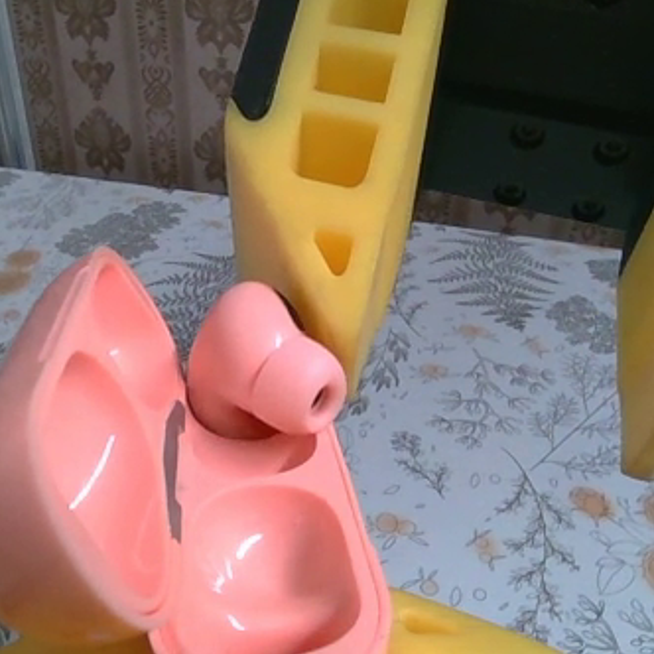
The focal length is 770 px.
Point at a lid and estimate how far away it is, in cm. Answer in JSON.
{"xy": [62, 519], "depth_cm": 5.7}
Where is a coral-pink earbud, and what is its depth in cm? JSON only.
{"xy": [259, 377], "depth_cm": 8.2}
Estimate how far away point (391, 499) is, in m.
0.400
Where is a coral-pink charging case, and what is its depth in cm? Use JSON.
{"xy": [101, 519], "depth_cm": 6.2}
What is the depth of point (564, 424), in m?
0.446
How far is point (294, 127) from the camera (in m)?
0.104
